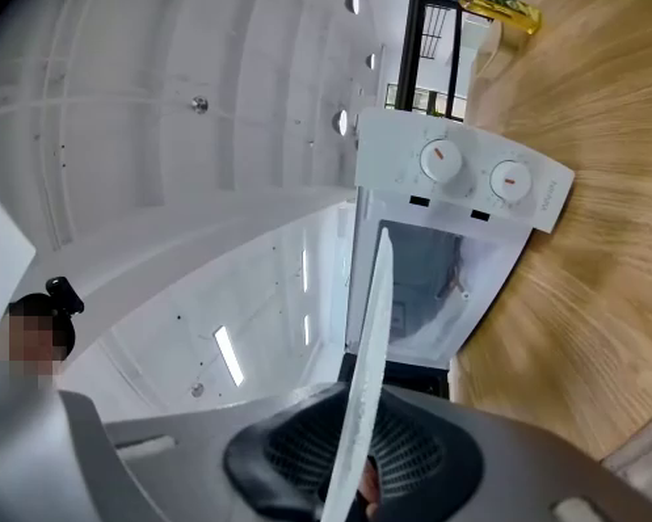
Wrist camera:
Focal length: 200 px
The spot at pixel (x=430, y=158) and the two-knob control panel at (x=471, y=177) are 5 cm apart.
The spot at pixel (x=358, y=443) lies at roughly 7 cm from the camera.
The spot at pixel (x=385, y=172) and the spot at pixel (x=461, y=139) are 8 cm apart.
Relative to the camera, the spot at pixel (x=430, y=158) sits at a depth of 15 cm.
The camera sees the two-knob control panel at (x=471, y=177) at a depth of 15 cm.
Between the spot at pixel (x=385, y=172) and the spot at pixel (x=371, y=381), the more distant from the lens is the spot at pixel (x=385, y=172).
